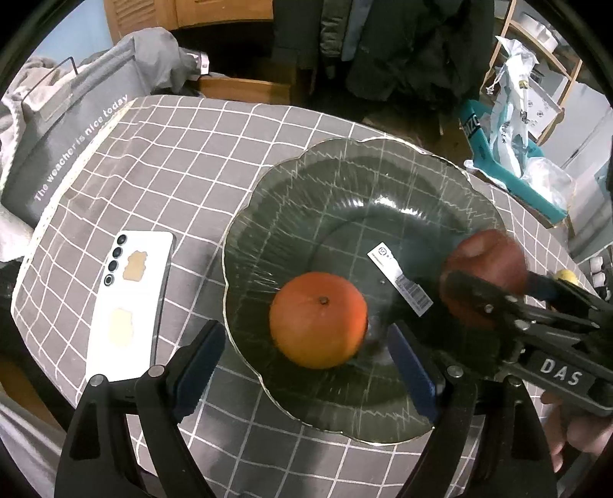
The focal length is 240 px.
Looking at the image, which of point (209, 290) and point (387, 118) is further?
point (387, 118)

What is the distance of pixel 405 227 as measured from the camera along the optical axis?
21.7cm

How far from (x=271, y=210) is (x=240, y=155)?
0.087 m

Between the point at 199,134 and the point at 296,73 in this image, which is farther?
the point at 296,73

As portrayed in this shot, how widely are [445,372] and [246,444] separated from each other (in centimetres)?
15.1

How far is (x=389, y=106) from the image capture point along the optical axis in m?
0.675

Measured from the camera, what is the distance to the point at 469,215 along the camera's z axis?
0.723 feet

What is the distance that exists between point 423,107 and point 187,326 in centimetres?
66.4

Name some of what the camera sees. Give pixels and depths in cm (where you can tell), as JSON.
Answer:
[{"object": "orange", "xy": [318, 320], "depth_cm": 12.8}, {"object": "white phone", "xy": [130, 303], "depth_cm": 16.1}, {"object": "grey bag", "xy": [65, 142]}, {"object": "dark glass scalloped plate", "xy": [345, 153]}, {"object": "large red apple", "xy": [487, 257], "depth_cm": 11.0}]

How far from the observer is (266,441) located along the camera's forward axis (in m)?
0.135

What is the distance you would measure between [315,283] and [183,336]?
0.121 metres

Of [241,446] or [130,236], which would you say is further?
[130,236]

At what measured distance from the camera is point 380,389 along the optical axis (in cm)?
16.3

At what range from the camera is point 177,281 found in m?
0.187

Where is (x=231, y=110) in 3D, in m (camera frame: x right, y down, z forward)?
(-0.092, -0.185, 0.242)

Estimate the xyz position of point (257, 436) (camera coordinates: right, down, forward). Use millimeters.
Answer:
(-35, 133, 136)

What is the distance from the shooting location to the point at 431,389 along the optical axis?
2.39 inches

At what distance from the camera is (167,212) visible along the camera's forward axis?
21.1 centimetres
